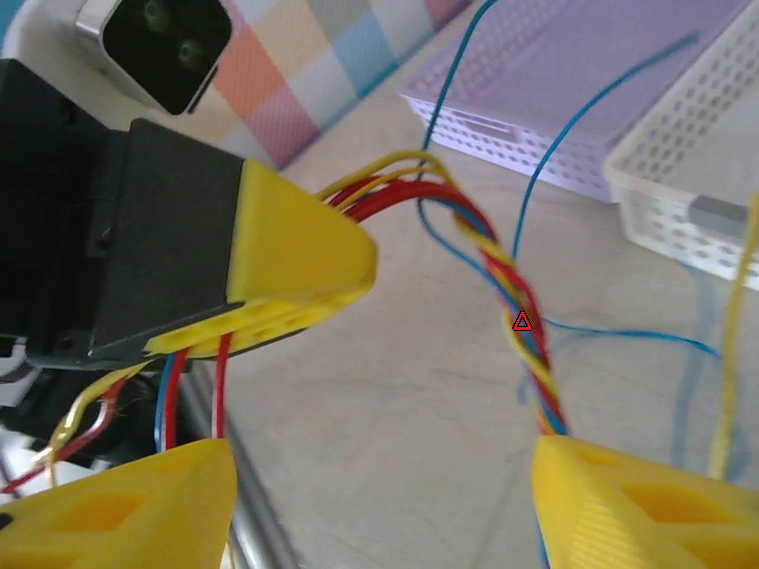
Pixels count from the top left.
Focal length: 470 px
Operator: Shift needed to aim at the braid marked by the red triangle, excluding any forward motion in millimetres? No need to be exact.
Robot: 43 to the right; 2 up
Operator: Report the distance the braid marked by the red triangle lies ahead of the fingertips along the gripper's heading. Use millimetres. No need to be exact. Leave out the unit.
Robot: 53
